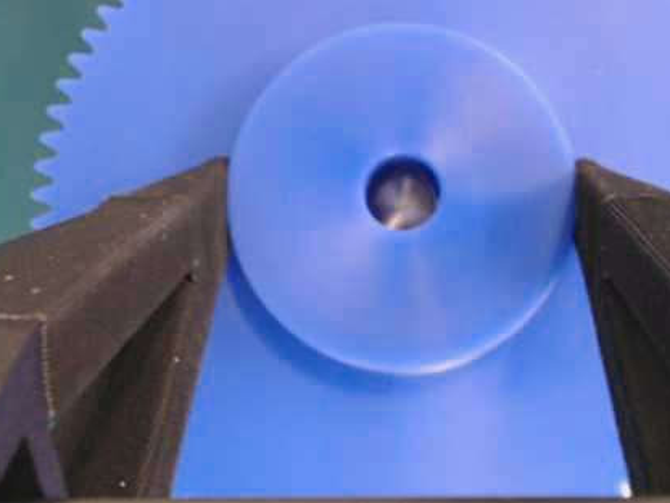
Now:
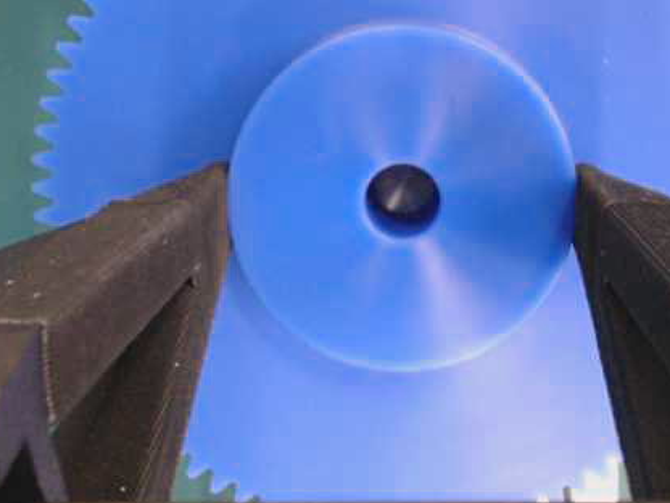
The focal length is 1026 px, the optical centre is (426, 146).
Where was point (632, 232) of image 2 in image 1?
on the gripper
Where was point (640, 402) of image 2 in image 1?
on the gripper
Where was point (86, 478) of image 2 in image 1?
on the gripper
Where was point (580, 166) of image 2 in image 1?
moved
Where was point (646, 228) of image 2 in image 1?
on the gripper
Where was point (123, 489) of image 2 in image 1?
on the gripper
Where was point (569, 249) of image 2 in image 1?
moved
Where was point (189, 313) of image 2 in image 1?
on the gripper
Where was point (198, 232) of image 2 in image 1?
on the gripper
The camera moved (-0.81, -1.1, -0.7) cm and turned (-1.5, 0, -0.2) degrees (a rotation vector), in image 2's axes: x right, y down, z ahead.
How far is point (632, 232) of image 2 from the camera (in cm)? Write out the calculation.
Match in image 1: it moves with the camera, so can't triangulate
Depth ≈ 12.7 cm
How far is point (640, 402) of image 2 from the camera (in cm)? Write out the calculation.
Match in image 1: it moves with the camera, so can't triangulate
Depth ≈ 12.7 cm
